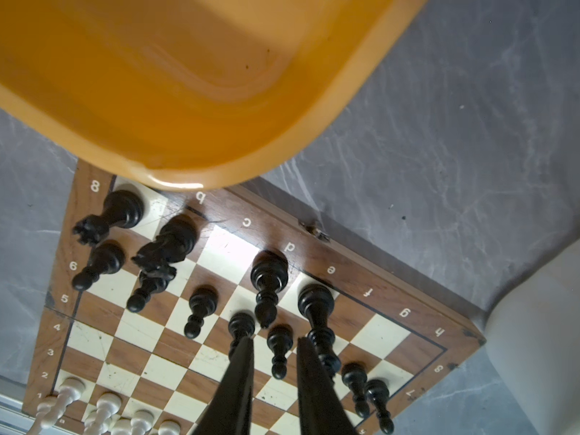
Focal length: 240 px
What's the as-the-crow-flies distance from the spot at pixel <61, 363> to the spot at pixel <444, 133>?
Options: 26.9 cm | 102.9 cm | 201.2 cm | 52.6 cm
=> 26.9 cm
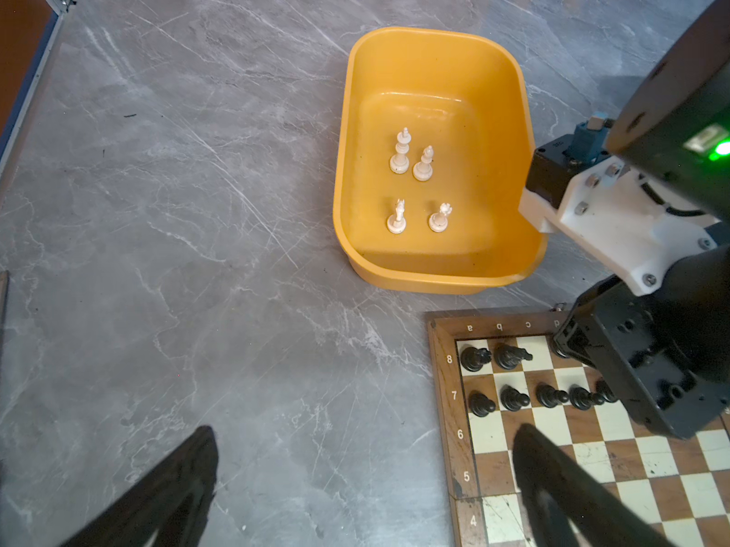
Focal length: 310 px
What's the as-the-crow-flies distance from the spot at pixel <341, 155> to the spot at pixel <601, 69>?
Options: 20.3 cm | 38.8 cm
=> 38.8 cm
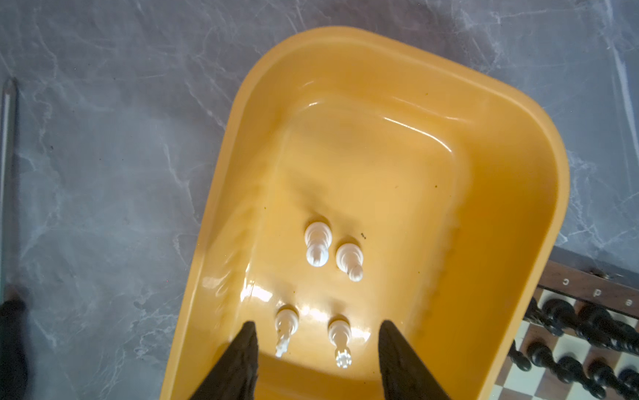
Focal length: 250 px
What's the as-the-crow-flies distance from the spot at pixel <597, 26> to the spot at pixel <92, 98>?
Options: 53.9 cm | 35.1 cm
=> 35.1 cm
